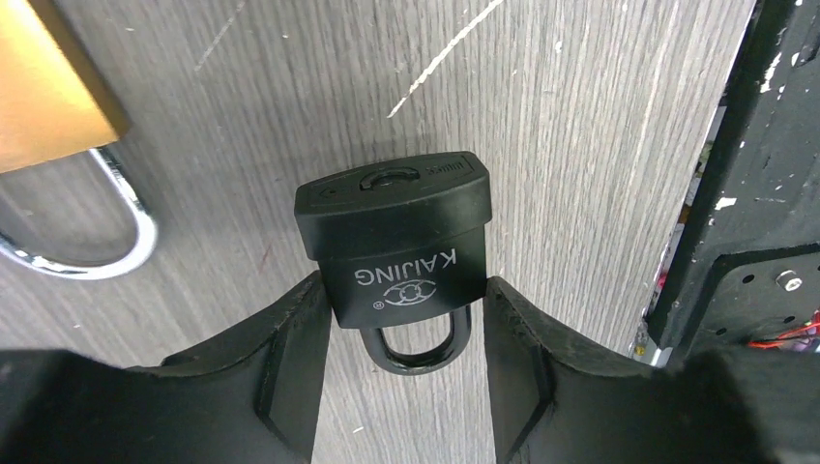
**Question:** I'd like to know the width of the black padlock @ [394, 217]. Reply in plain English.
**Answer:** The black padlock @ [394, 217] has a width of 5.1 cm.

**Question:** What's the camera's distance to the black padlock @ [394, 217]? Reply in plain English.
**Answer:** In camera coordinates, the black padlock @ [394, 217] has a depth of 11.7 cm.

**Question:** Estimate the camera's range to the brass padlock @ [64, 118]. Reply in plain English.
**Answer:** Judging by eye, the brass padlock @ [64, 118] is 11.7 cm from the camera.

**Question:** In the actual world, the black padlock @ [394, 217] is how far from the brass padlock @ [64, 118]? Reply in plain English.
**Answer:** The black padlock @ [394, 217] and the brass padlock @ [64, 118] are 9.7 cm apart.

